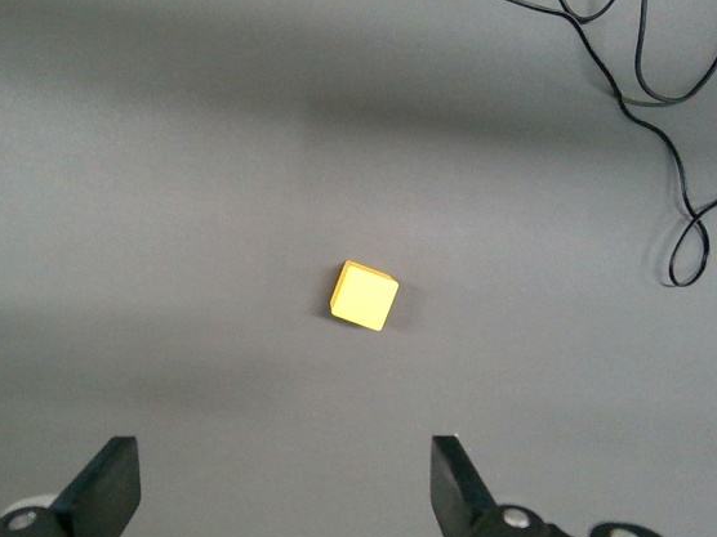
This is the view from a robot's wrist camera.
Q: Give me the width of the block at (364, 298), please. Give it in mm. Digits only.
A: 57
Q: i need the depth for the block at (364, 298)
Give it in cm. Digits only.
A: 46.6
